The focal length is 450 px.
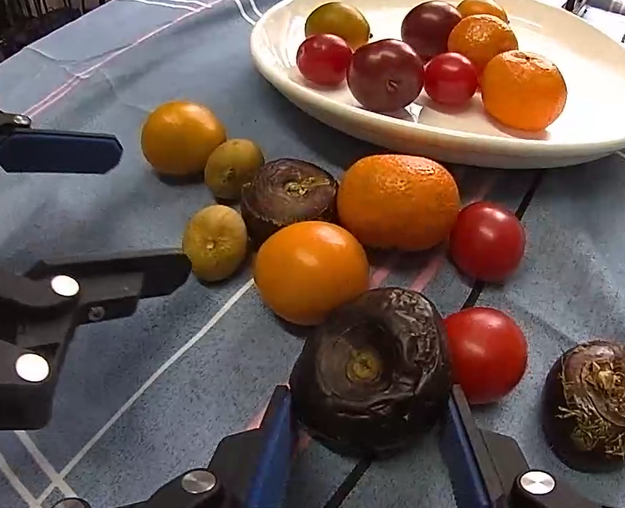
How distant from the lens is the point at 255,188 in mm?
173

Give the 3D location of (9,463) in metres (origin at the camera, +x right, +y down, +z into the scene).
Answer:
(-0.112, 0.071, 0.120)

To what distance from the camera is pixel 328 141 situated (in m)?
0.223

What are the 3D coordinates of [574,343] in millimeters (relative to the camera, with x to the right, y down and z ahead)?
(92, 31, 137)

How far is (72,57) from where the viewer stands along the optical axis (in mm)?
346

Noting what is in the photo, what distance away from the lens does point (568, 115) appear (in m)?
0.222

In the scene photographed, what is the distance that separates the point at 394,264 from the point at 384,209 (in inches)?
1.13

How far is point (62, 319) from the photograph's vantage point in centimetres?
9.9

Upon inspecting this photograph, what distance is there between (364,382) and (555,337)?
0.081 meters

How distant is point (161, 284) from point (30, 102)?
27.9 cm

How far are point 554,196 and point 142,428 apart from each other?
19.4 centimetres

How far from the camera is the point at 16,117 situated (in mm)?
147

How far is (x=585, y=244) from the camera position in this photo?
160 millimetres

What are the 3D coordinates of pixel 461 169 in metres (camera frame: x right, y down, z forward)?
(0.069, -0.041, 0.201)

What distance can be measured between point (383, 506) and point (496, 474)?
0.051m

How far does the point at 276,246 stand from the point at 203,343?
1.71 inches

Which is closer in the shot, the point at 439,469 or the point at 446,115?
the point at 439,469

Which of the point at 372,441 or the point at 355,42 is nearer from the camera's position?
the point at 372,441

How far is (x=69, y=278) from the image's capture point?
10.6 centimetres

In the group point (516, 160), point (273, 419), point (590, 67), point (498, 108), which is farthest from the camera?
point (590, 67)

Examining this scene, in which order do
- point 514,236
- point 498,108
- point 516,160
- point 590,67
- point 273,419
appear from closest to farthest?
1. point 273,419
2. point 514,236
3. point 516,160
4. point 498,108
5. point 590,67

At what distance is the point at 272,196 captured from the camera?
17.0cm
